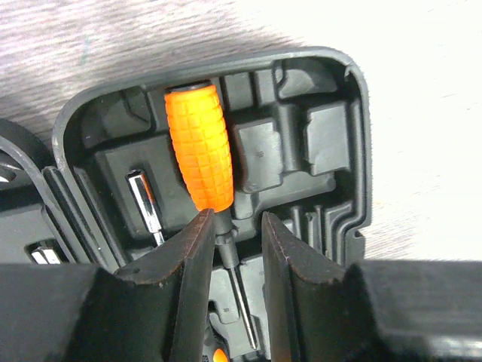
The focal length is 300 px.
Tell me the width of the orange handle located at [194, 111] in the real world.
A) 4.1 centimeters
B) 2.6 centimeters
B)
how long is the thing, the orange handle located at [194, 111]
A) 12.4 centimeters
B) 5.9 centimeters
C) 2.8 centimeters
B)
